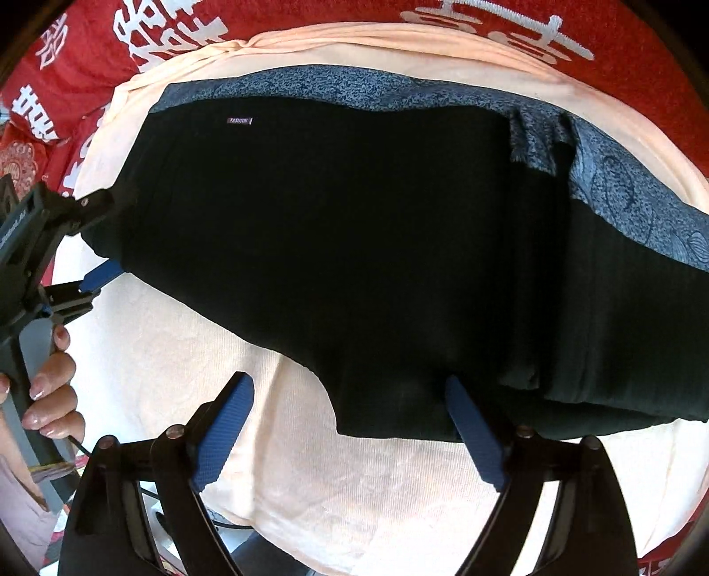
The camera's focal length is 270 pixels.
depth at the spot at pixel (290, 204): 14.9 cm.
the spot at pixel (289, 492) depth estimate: 16.3 cm.
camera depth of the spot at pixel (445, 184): 11.9 cm.
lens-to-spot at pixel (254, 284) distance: 14.8 cm.
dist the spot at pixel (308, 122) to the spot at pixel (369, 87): 4.8 cm.
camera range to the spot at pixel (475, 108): 11.3 cm.
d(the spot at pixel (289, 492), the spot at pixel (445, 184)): 22.3 cm.
